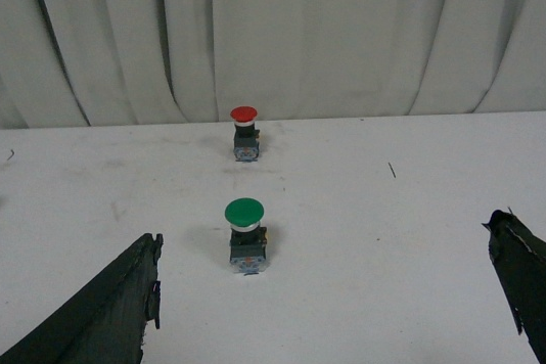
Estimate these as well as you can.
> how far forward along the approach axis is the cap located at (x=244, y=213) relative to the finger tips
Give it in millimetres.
Close to 238 millimetres.
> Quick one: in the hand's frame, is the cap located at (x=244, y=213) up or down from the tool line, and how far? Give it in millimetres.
It's 191 millimetres down in the gripper's frame.
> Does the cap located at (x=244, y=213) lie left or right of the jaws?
The answer is left.
